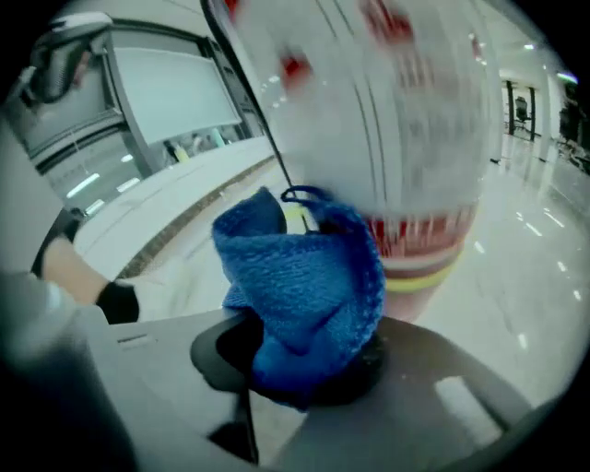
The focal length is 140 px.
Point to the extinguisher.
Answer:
(406,138)

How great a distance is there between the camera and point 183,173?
776 millimetres

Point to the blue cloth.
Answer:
(304,281)

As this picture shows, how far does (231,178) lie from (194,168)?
37.2 centimetres

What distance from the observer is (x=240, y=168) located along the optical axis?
1284mm

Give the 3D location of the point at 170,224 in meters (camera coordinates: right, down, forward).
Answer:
(-0.765, -0.053, 0.693)

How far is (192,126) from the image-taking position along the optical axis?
3.521 feet

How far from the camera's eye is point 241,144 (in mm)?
1311

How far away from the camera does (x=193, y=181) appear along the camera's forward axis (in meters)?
0.842

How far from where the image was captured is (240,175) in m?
1.277

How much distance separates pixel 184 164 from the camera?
78.0 centimetres

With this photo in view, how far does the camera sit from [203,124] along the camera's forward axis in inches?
47.04

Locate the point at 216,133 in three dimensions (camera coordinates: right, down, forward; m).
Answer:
(-0.734, -0.942, 1.048)
